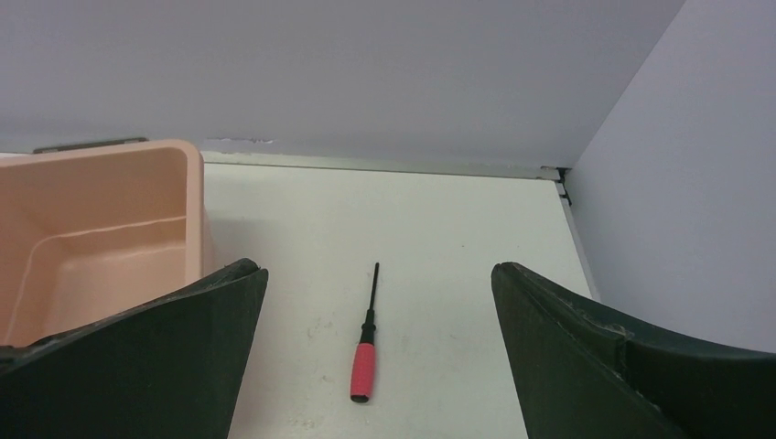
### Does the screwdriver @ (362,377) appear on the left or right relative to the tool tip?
left

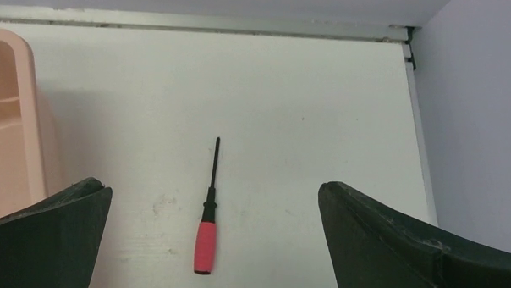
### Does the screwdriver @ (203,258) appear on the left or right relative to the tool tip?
left

